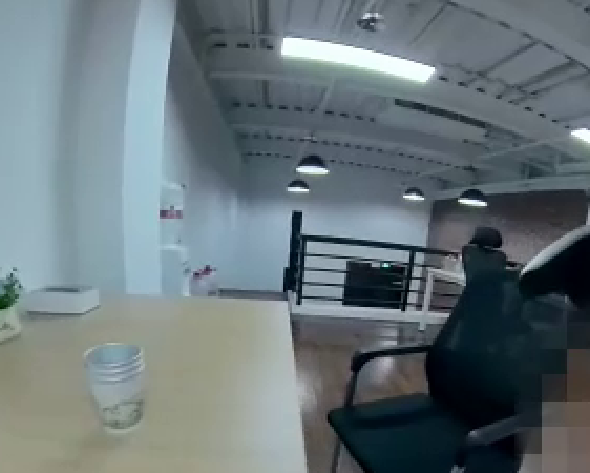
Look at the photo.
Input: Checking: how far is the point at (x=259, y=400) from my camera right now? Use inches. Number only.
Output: 17.4
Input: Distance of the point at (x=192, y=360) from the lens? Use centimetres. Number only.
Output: 56.7
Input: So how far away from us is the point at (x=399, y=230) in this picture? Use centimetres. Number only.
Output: 557.9
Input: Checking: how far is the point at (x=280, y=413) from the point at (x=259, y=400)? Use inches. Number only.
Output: 1.8
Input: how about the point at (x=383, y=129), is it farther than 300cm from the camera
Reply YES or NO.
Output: YES.
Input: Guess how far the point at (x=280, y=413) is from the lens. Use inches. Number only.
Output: 16.3
